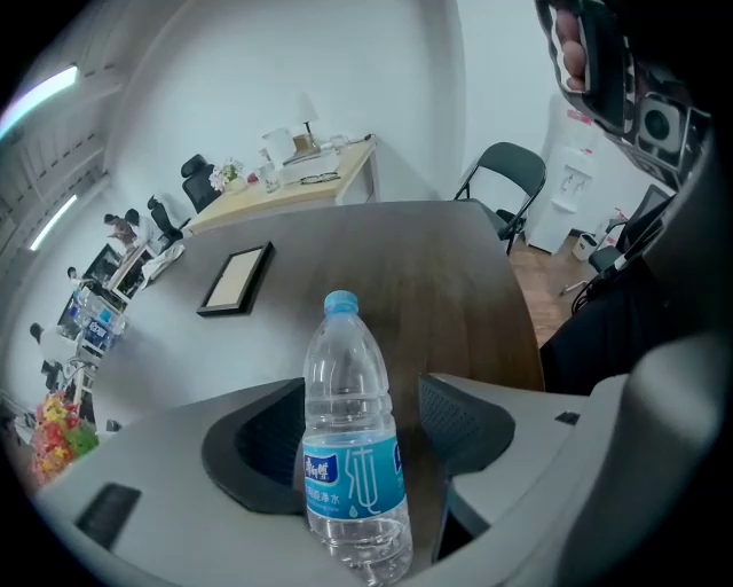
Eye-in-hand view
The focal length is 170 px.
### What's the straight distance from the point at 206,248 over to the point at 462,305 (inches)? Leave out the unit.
24.8

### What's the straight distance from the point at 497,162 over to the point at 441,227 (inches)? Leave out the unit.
41.5

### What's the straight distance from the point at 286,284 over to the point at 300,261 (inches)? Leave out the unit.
1.9

